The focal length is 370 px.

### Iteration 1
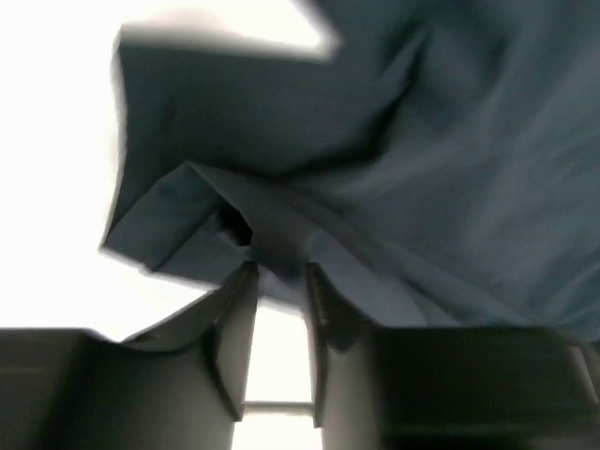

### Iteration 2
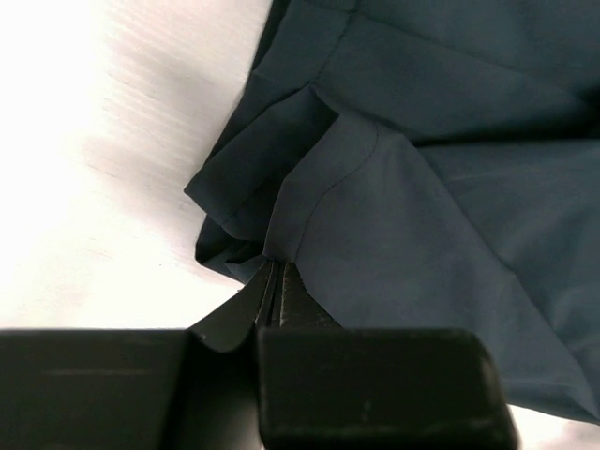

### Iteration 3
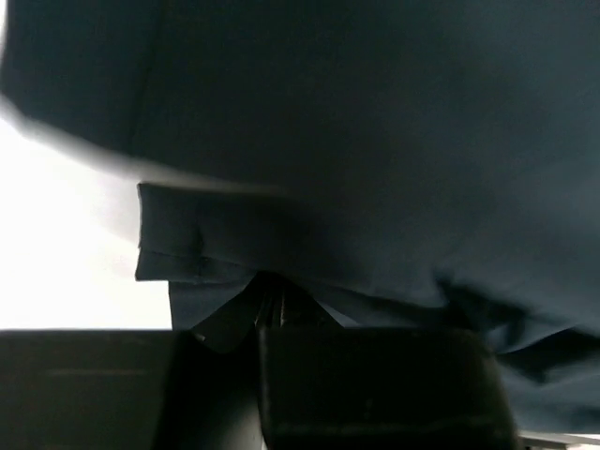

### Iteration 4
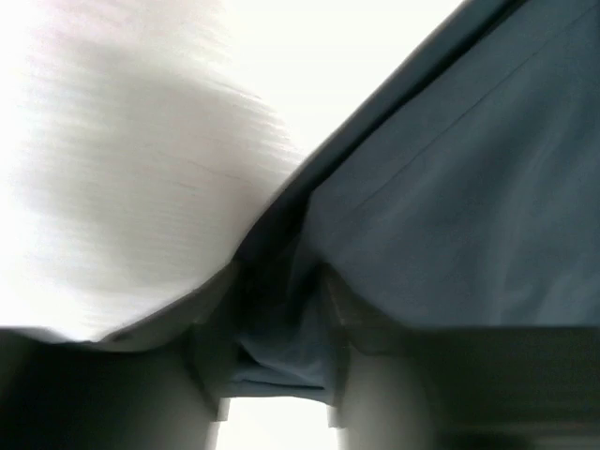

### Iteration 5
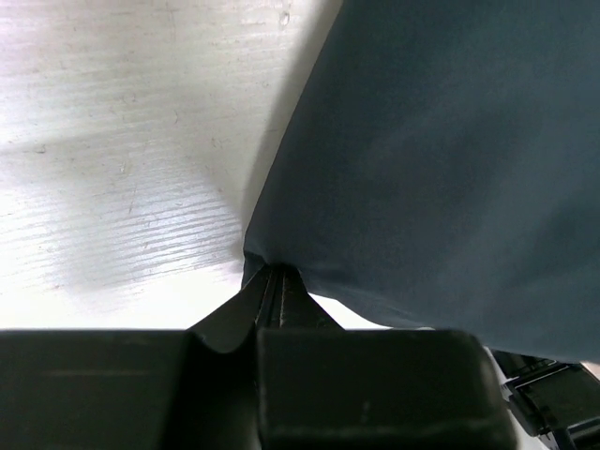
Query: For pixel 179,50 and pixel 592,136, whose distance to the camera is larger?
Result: Pixel 592,136.
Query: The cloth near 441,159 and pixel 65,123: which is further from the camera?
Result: The cloth near 441,159.
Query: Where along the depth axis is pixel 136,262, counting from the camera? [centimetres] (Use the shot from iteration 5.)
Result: 13.3 cm.
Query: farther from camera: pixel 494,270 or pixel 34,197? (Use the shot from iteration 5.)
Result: Pixel 494,270.
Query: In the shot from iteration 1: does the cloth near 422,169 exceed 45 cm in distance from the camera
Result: No.
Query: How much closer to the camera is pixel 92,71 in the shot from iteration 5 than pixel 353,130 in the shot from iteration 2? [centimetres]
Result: 7.4 cm.
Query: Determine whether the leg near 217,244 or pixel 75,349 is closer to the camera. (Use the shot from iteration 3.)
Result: Pixel 75,349.
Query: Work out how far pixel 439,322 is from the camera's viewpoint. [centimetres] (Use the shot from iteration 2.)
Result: 22.3 cm.
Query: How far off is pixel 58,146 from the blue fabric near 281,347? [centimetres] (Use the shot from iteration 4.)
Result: 11.2 cm.
